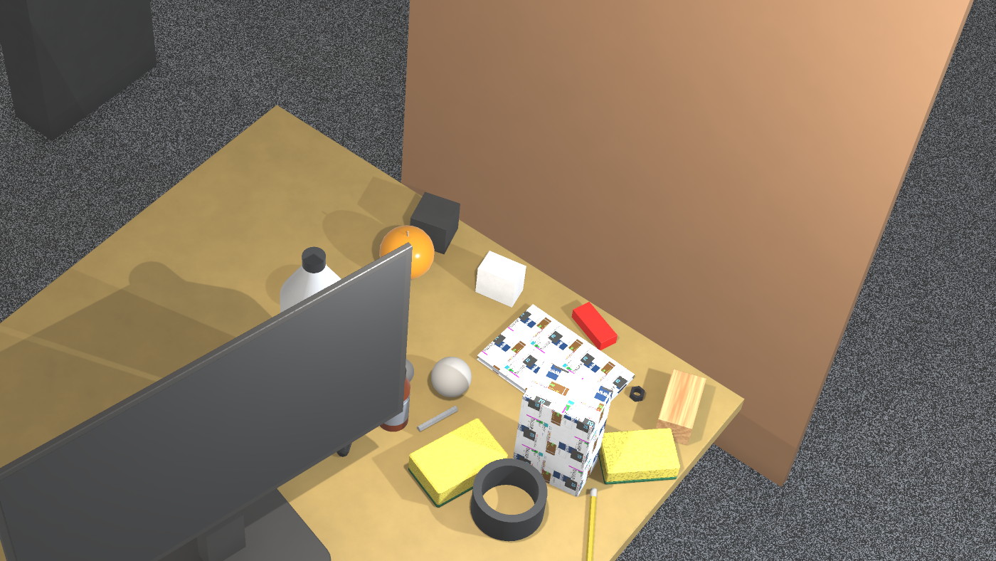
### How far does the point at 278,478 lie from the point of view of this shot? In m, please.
2.08

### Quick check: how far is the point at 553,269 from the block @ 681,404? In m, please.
0.83

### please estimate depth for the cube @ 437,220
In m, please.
2.48

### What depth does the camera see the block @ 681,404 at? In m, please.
2.32

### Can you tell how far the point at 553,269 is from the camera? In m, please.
3.12

